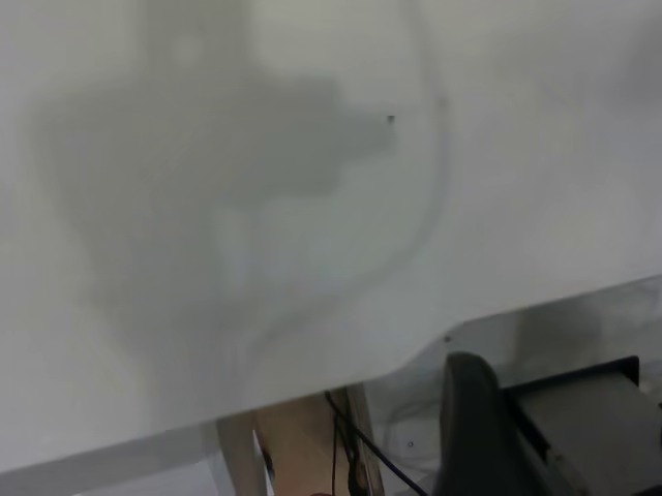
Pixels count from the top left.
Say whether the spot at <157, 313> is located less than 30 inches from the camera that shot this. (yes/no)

Yes.

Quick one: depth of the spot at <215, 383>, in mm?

377 millimetres.

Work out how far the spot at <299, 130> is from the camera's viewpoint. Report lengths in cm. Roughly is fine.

33 centimetres.

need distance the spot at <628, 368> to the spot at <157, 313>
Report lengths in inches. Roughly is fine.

19 inches.

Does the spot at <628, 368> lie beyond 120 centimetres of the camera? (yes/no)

No.

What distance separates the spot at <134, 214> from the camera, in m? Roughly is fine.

0.33 metres.

